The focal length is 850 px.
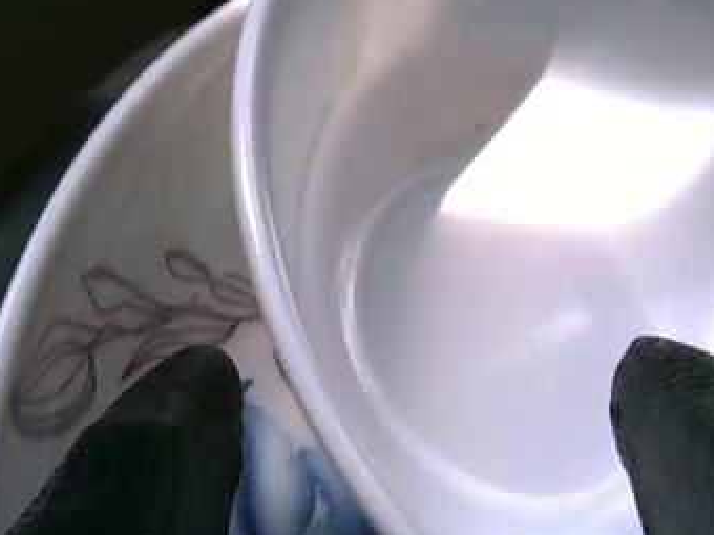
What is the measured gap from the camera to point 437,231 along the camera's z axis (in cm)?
15.0

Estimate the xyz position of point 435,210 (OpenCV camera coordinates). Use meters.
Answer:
(0.014, -0.010, 0.151)

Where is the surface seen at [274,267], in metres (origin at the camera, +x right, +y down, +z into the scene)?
(-0.010, 0.000, 0.099)

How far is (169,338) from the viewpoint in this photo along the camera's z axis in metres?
0.12

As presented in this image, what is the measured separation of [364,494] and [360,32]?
0.07 metres

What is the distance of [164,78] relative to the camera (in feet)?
0.38

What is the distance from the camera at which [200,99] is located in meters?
0.12

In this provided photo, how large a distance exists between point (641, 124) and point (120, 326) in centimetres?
9.9

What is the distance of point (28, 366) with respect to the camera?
0.335 feet

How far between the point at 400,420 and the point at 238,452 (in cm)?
3.7

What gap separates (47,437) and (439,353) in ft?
0.21

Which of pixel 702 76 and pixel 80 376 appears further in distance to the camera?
pixel 702 76

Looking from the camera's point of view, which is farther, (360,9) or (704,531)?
(360,9)

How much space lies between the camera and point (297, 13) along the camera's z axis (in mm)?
114

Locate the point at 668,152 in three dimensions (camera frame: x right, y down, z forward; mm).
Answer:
(57, -21, 157)

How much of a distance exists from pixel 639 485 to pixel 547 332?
54 mm

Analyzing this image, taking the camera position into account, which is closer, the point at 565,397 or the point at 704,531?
the point at 704,531

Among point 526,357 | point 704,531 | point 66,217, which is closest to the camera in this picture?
point 704,531

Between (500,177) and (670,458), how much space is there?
3.15 inches

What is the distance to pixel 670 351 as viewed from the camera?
0.10 m

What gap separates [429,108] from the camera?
0.14m

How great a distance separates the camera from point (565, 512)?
0.426ft

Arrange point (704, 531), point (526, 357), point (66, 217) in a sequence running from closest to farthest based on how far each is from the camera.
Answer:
point (704, 531) → point (66, 217) → point (526, 357)
